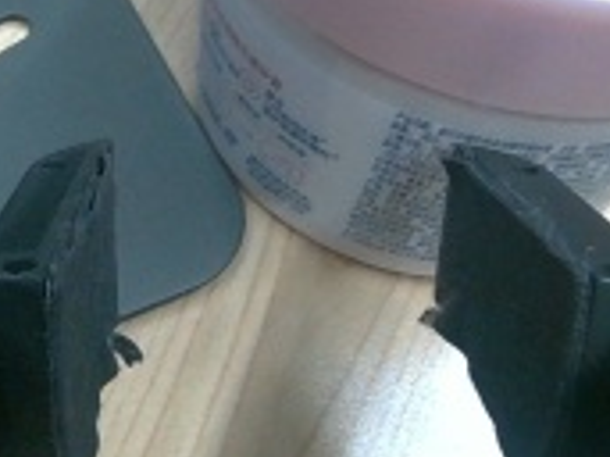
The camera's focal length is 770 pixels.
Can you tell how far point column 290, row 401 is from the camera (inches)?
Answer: 5.0 in
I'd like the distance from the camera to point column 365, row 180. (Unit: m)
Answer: 0.121 m
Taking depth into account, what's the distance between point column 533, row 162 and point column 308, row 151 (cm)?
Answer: 3.6 cm
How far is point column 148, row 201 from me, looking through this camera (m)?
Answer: 0.139 m
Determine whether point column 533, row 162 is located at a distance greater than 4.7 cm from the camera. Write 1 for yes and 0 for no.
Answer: 1
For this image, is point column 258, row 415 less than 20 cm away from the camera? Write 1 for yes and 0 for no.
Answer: 1
